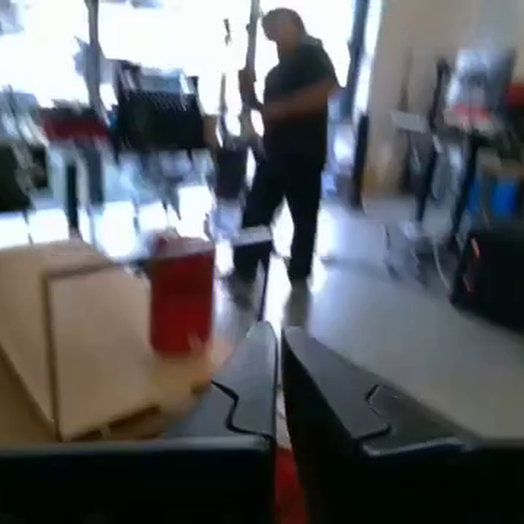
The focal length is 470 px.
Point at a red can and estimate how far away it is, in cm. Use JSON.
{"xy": [179, 293], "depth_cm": 43.4}
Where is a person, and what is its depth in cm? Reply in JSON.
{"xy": [286, 133], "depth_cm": 228.5}
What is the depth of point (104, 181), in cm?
344.0
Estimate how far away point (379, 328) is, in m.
2.525
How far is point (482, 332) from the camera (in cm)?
256.4
